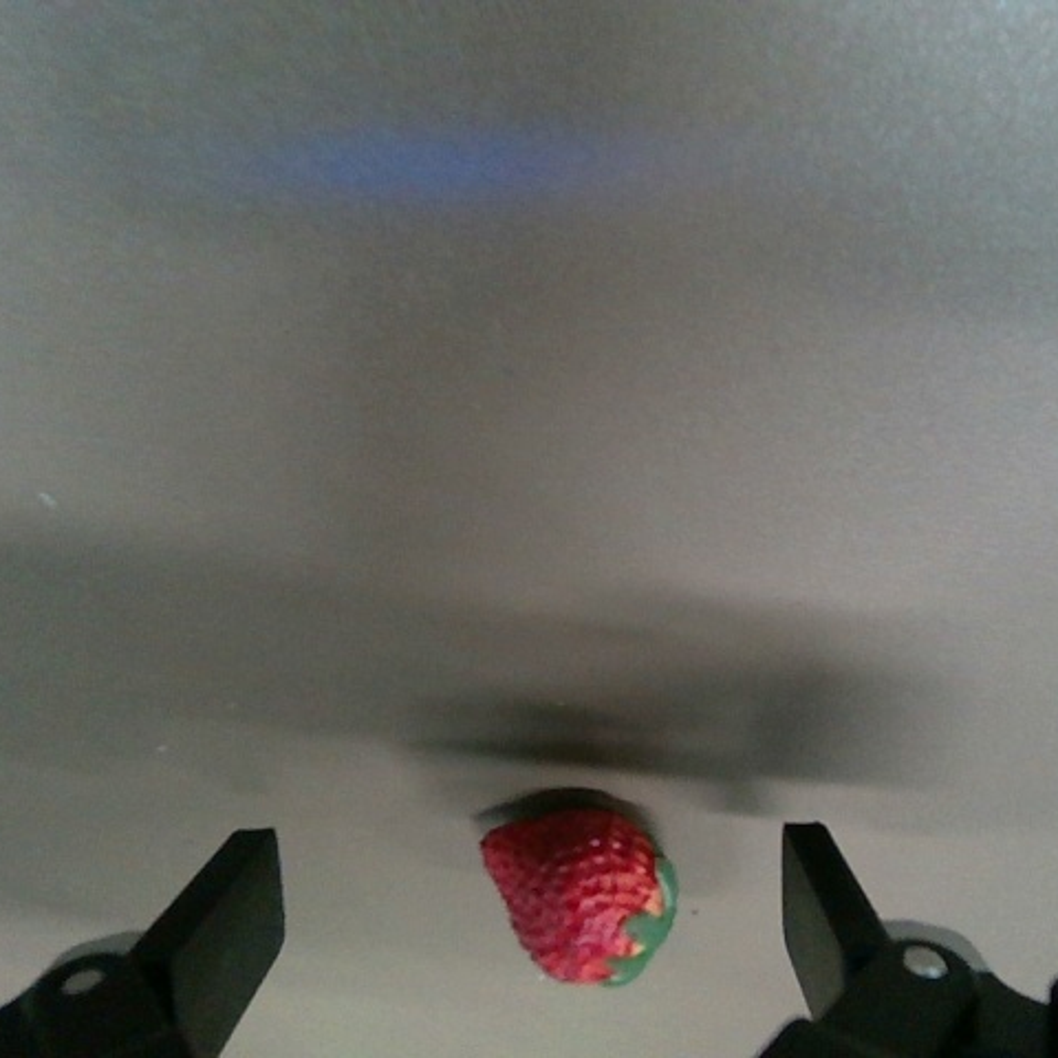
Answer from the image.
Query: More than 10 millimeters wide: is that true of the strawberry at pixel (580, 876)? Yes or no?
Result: yes
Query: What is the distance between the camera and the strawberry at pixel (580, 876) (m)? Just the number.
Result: 0.159
